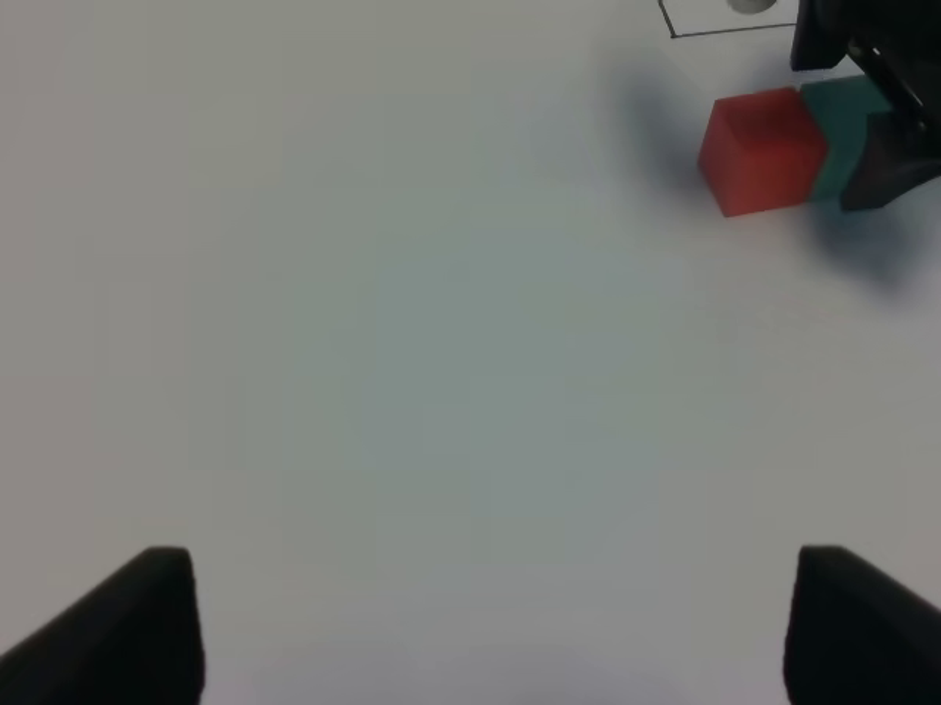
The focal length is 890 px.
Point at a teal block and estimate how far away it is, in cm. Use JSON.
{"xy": [841, 103], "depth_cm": 39.8}
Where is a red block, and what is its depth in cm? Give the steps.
Location: (762, 154)
Edge pixels: (698, 162), (826, 140)
Size in pixels = √((826 - 698)² + (162 - 140)²) = 130 px
Physical size ≈ 5.9 cm
Depth = focal length × physical size / size in pixels = 890 × 5.9 / 130 = 40.4 cm
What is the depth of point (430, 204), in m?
0.425
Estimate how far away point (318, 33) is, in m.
0.492
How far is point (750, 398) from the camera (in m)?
0.364
